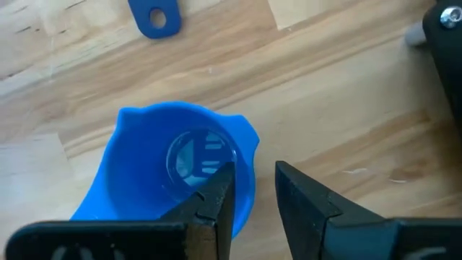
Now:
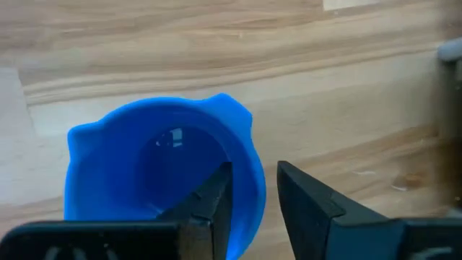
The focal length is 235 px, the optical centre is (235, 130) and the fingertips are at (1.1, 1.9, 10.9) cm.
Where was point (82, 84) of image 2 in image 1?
[99, 135]
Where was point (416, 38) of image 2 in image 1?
[377, 31]
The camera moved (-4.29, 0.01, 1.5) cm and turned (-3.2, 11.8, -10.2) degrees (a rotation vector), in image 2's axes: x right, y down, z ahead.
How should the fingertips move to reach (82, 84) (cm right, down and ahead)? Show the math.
Match in image 1: (99, 135)
Lens distortion: small
Corrected for the turn = (99, 135) rotated by (3.2, -11.8, 10.2) degrees = (27, 89)
Parallax in x = 27 - 82 = -55 px
Pixels from centre = 27 - 235 = -208 px
Depth = (focal length × move right - pixels from centre × move ahead) / parallax = (235 × (-4.29) - (-208) × 1.5) / (-55) = (-1008.15 - (-312)) / (-55) = -696.15 / (-55) = 12.7 cm
Right of the camera ≈ -8.4 cm
Down from the camera ≈ -2.6 cm
Offset = (right, down, depth) - fingertips = (-8.4, -2.6, 12.7) - (1.1, 1.9, 10.9) = (-9.5, -4.5, 1.8) cm
Between the fingers? no
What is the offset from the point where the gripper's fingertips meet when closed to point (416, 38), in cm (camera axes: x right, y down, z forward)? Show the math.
Match in image 1: (377, 31)
Lens distortion: small
Corrected for the turn = (377, 31) rotated by (3.2, -11.8, 10.2) degrees = (334, 47)
Parallax in x = 334 - 416 = -82 px
Pixels from centre = 334 - 235 = 99 px
Depth = (focal length × move right - pixels from centre × move ahead) / parallax = (235 × (-4.29) - 99 × 1.5) / (-82) = (-1008.15 - 148.5) / (-82) = -1156.65 / (-82) = 14.1 cm
Right of the camera ≈ 11.1 cm
Down from the camera ≈ -5.6 cm
Offset = (right, down, depth) - fingertips = (11.1, -5.6, 14.1) - (1.1, 1.9, 10.9) = (10.0, -7.5, 3.2) cm
Between the fingers? no
